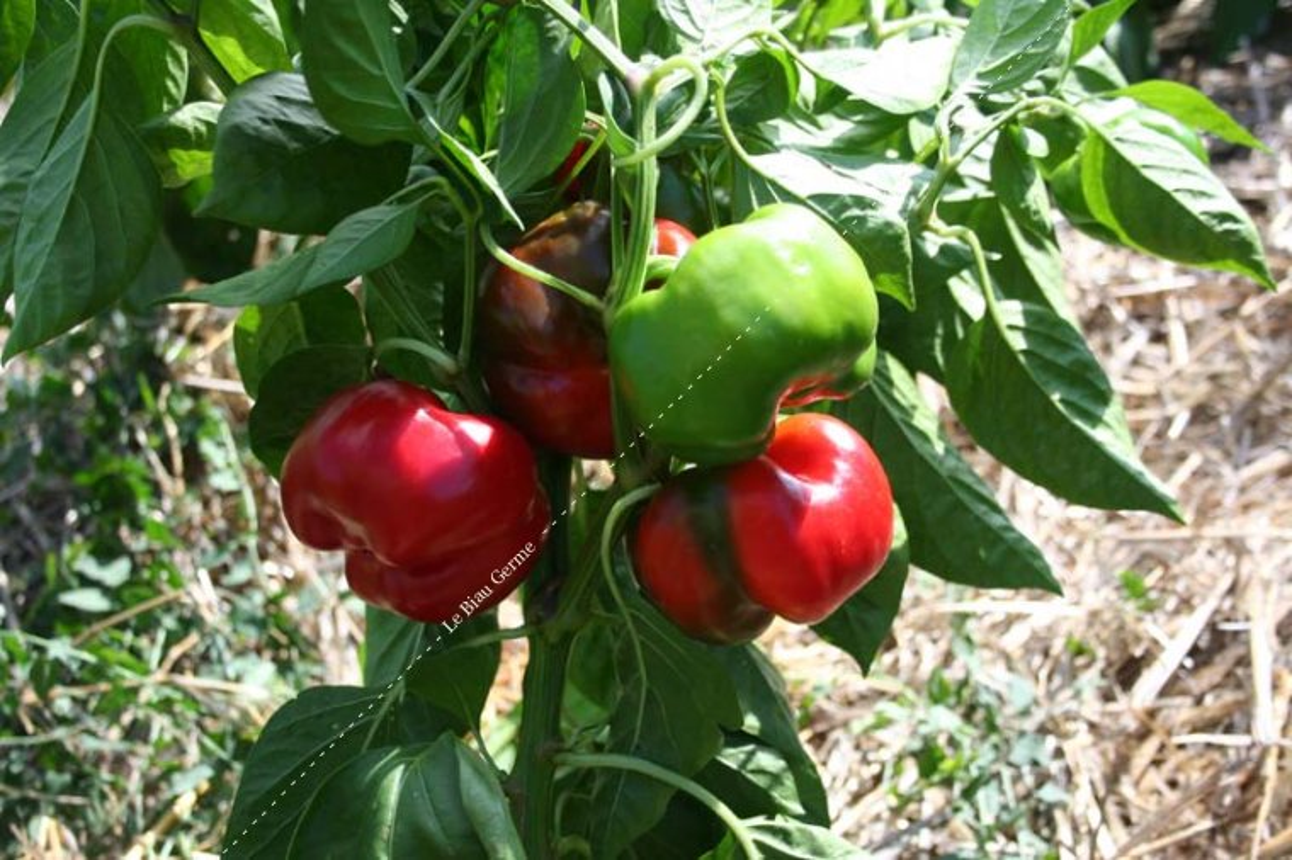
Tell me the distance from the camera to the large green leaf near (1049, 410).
84.6 cm.
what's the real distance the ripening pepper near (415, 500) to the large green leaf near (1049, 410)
23.3 cm.
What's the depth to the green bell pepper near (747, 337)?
70.5 cm.
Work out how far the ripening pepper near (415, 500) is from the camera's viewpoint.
76.1 cm.
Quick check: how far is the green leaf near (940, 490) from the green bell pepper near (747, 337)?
17.9 cm.
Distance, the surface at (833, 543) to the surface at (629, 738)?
12.0 cm.
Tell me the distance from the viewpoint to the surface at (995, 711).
113.7 cm.
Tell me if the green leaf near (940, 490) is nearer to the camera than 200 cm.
Yes.
